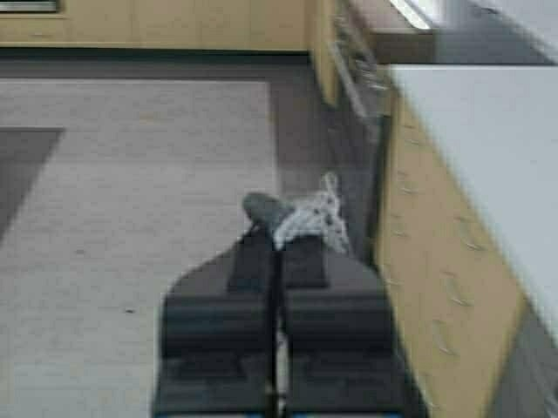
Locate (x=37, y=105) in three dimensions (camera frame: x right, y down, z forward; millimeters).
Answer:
(-1484, -487, 3082)

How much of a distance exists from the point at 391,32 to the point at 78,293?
57.67 inches

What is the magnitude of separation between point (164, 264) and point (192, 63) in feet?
6.725

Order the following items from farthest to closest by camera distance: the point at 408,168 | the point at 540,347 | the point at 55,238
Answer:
the point at 55,238, the point at 408,168, the point at 540,347

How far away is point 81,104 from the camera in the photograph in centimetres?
312.8

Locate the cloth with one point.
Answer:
[309,219]

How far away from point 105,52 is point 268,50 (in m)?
1.120

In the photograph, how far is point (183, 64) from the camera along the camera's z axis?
12.191ft

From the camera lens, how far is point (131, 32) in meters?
3.597

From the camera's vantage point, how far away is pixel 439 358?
138.2 centimetres

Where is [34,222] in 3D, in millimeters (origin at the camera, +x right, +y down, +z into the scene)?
(-1079, 119, 2218)

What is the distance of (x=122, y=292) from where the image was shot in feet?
6.312

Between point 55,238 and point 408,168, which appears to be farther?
point 55,238

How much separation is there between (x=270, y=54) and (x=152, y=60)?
0.816 m

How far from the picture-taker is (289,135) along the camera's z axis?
2.971 metres

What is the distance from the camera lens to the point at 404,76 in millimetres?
1666

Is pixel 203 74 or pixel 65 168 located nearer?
pixel 65 168

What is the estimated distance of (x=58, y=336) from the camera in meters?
1.747
